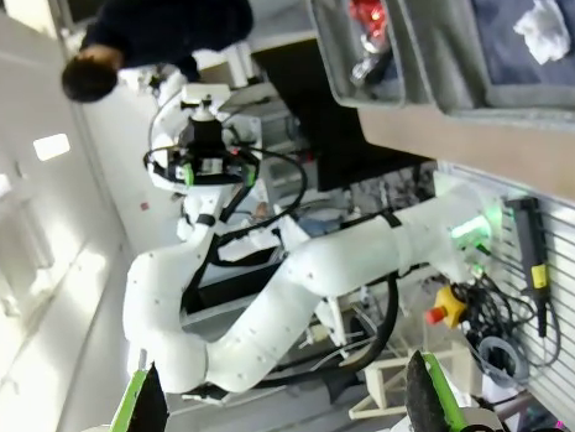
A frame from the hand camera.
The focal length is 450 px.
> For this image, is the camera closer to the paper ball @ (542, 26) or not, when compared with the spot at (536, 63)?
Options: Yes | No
Yes
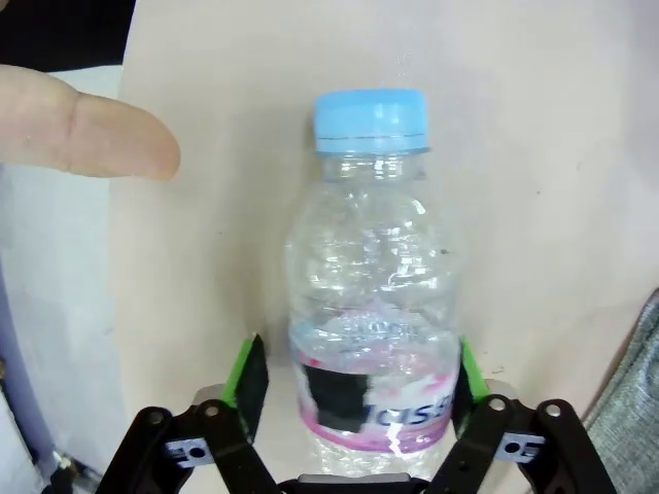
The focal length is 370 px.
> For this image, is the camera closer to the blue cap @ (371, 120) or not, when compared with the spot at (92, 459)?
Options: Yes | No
Yes
